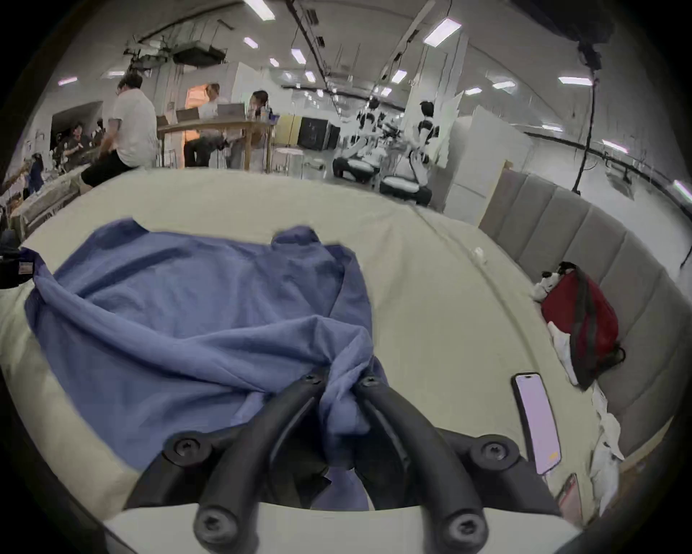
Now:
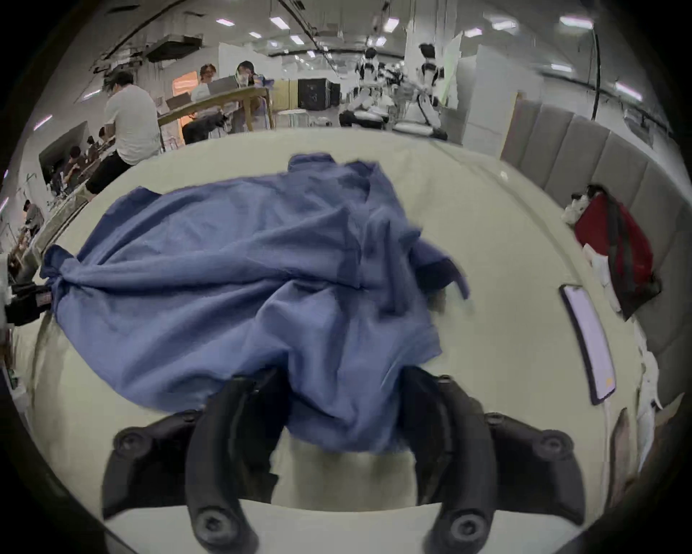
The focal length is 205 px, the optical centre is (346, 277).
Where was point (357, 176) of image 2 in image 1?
[334, 264]
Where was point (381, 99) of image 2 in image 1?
[376, 150]
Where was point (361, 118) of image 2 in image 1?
[353, 166]
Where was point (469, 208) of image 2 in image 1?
[437, 296]
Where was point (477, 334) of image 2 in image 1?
hidden
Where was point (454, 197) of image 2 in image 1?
[425, 283]
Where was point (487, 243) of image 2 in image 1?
[447, 337]
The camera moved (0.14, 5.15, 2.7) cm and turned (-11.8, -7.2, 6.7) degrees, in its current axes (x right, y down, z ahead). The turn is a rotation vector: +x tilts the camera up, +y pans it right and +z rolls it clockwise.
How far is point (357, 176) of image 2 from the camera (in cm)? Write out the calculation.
In image 1: (334, 264)
Lens distortion: too large to triangulate
Depth by eye ~ 23.1 cm
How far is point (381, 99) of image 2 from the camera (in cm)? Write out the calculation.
In image 1: (376, 150)
Lens distortion: too large to triangulate
Depth by eye ~ 264.0 cm
